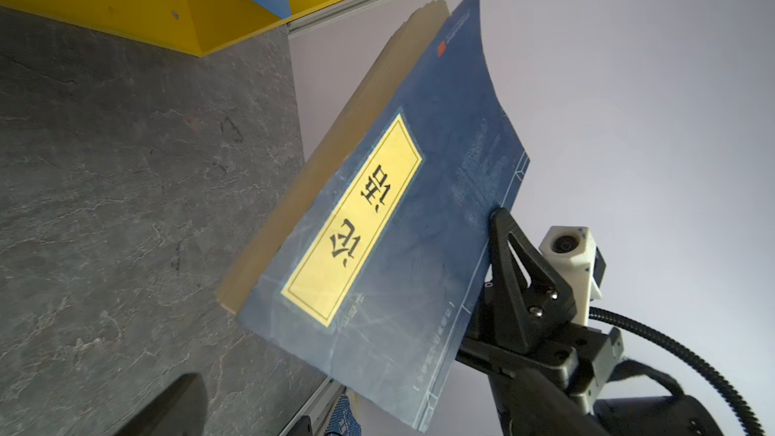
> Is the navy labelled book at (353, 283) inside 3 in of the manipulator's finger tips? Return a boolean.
True
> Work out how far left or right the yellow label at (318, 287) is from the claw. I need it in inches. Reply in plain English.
From here, 0.5 in left.
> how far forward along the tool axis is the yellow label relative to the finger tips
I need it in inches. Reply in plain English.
Looks like 1.8 in.
